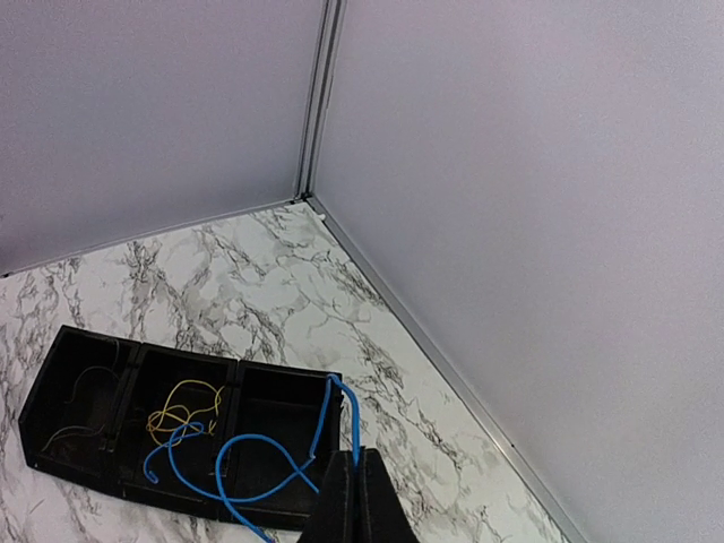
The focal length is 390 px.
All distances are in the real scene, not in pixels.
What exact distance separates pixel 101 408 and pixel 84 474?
10.9 centimetres

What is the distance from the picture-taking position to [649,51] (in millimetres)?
238

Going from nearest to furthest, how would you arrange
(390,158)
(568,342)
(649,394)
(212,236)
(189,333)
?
(649,394), (568,342), (189,333), (390,158), (212,236)

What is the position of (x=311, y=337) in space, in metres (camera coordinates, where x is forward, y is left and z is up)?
(0.564, 0.060, -0.101)

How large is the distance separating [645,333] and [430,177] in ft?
1.131

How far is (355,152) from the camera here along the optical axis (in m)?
0.670

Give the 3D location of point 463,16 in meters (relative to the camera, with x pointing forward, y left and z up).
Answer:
(0.398, -0.136, 0.310)

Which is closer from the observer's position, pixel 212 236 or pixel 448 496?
pixel 448 496

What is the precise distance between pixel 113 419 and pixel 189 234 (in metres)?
0.399

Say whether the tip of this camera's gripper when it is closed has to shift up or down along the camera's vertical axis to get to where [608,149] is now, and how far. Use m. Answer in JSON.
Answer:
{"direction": "up", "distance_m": 0.165}

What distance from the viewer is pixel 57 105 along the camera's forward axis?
44.9 cm

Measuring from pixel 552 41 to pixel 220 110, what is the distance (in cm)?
53.9

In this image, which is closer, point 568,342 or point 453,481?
point 568,342

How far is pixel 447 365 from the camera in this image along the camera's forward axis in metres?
0.572

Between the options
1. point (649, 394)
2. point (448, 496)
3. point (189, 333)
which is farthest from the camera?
point (189, 333)

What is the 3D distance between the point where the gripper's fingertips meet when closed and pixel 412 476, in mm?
410

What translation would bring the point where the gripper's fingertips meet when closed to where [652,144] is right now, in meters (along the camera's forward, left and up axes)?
(0.173, -0.268, 0.163)

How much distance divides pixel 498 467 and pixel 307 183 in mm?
663

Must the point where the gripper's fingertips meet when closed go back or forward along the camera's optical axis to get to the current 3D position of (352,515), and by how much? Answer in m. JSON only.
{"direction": "back", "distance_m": 0.027}

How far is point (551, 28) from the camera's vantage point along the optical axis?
0.313 meters

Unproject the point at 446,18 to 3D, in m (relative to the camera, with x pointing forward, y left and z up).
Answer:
(0.420, -0.120, 0.320)

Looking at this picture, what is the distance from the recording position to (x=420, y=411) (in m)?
0.510

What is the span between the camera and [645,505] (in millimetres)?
314

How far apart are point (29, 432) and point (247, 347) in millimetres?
318

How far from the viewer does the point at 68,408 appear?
38.8 cm

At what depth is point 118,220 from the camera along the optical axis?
64.8 cm

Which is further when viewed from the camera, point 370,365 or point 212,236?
point 212,236
